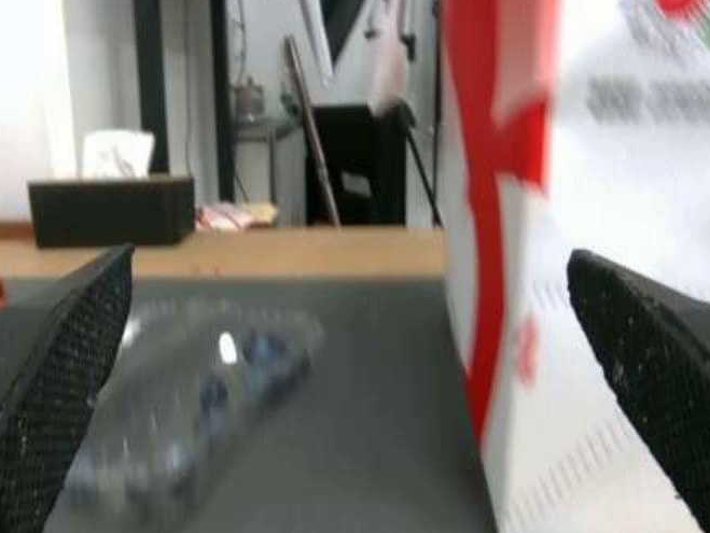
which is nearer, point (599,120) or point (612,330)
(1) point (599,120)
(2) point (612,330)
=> 2
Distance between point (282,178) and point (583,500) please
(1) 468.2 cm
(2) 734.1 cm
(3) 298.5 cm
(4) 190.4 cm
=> 4
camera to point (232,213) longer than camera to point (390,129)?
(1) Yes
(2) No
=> 2
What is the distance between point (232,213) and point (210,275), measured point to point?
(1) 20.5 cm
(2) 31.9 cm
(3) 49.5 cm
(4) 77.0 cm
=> 4
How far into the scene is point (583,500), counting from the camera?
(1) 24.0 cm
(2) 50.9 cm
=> 1
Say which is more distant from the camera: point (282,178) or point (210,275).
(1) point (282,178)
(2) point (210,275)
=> 1
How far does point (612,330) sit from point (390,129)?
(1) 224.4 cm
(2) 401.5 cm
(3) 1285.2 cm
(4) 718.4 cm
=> 1
